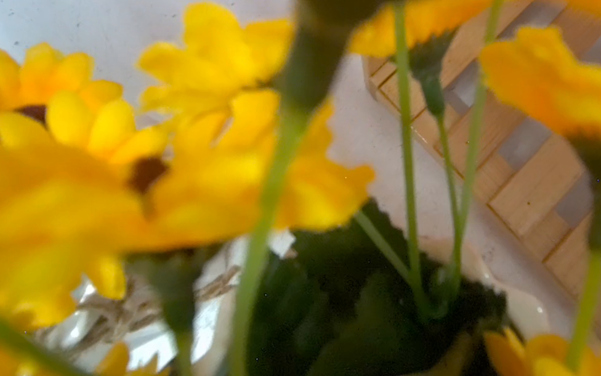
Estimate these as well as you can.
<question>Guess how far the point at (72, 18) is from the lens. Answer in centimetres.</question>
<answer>23.8</answer>
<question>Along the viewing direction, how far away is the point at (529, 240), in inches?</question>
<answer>6.2</answer>
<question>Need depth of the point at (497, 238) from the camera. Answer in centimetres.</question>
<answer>17.5</answer>
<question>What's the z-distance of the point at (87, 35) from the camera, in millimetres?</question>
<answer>235</answer>
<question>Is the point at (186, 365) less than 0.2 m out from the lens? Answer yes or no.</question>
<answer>yes</answer>
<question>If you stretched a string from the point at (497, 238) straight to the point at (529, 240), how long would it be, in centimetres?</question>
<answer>1.8</answer>
